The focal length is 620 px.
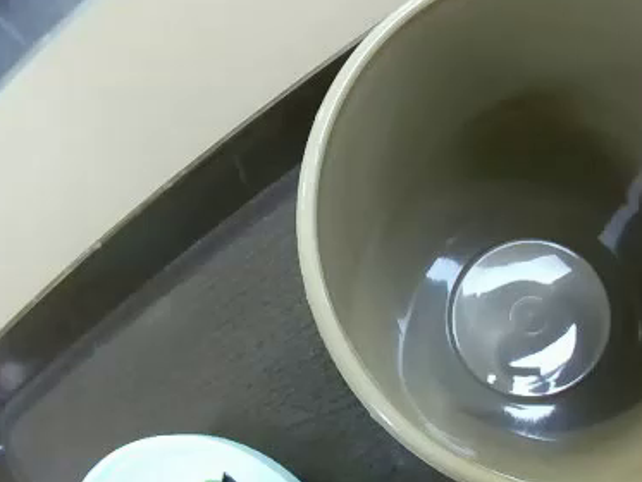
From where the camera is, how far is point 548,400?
0.630 ft

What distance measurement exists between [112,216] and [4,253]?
0.224 ft

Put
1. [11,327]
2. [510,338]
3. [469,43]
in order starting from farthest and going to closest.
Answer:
[11,327] → [510,338] → [469,43]

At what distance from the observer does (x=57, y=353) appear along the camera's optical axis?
272mm

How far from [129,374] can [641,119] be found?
0.226m

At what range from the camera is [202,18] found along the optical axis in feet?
0.988

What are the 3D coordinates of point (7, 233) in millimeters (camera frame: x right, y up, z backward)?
(-163, 4, -297)

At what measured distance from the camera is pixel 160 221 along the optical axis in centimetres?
26.2

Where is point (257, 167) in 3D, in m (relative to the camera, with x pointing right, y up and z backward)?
(-0.028, 0.031, -0.267)

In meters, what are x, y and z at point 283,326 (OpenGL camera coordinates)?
(-0.016, -0.035, -0.257)

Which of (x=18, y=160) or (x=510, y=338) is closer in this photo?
(x=510, y=338)

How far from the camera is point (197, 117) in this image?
0.946ft

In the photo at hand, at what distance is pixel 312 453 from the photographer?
24.3 cm

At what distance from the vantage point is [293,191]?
270 millimetres

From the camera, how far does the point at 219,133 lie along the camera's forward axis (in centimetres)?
28.4

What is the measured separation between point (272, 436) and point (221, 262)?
77 mm

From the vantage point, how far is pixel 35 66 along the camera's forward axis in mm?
317

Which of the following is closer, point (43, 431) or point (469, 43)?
point (469, 43)

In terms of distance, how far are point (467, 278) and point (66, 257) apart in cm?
19.0

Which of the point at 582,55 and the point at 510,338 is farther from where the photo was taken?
the point at 510,338

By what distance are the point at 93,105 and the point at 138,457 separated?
0.176 metres

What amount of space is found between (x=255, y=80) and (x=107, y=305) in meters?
0.124

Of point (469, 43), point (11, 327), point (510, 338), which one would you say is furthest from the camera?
point (11, 327)
